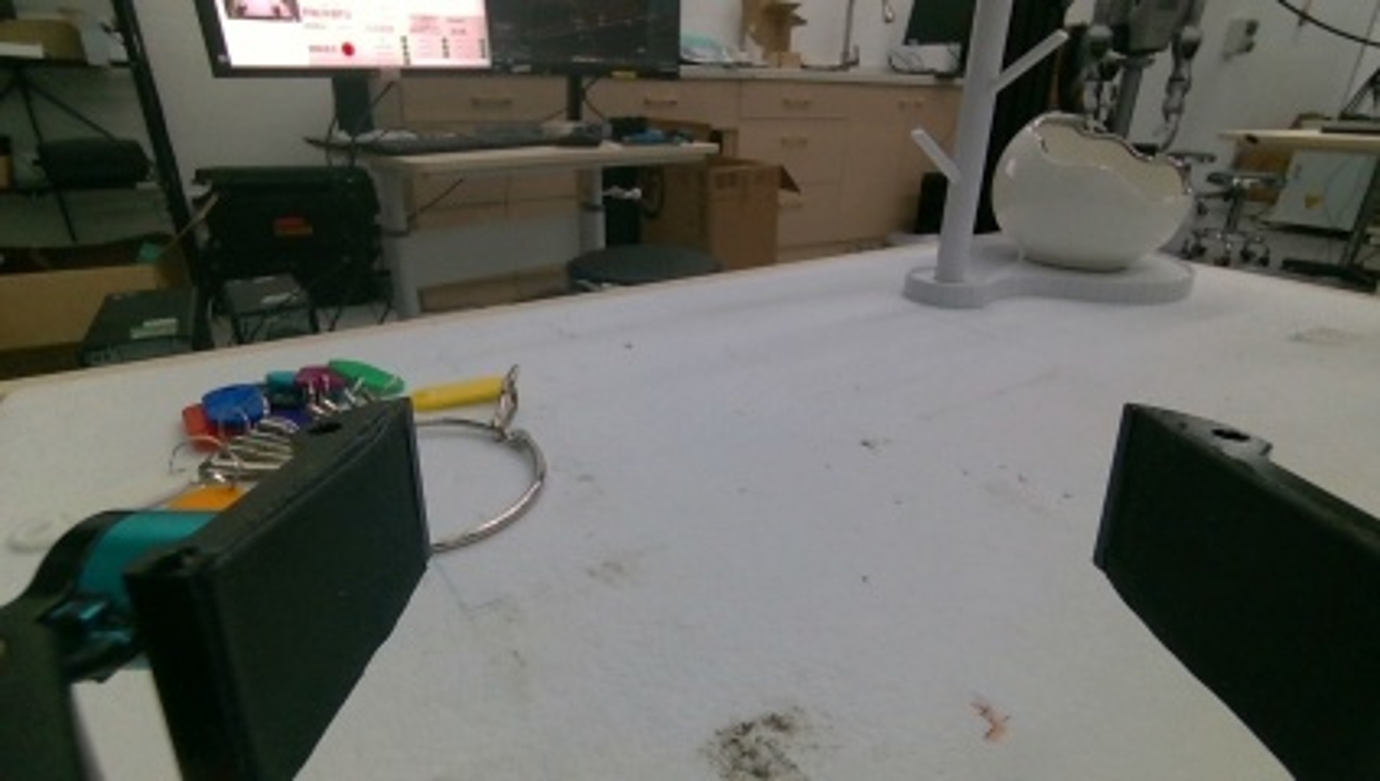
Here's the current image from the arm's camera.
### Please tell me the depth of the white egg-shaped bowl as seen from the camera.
That's 48.8 cm.

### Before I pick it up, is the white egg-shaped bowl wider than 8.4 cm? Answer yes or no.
Yes.

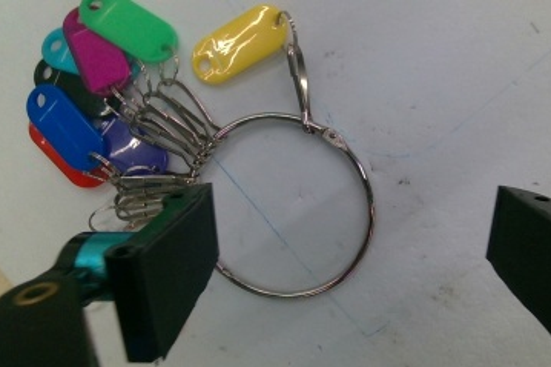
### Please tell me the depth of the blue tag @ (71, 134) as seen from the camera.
That's 15.5 cm.

